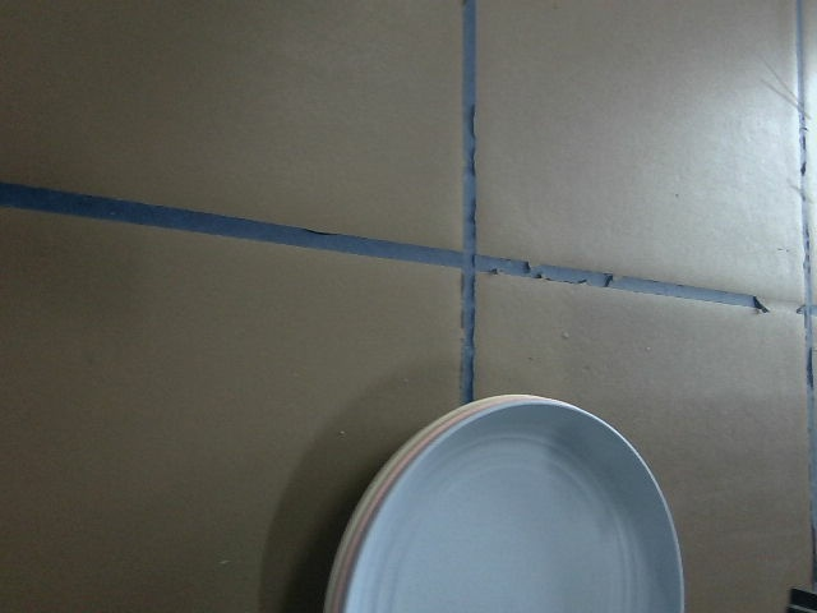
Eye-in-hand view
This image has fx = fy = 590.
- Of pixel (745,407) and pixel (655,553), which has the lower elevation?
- Pixel (745,407)
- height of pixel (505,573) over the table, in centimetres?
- ~1.5 cm
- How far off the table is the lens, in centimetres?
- ~29.2 cm
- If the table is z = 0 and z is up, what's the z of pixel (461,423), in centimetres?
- ~3.5 cm
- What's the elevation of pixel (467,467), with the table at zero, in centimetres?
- ~1.9 cm
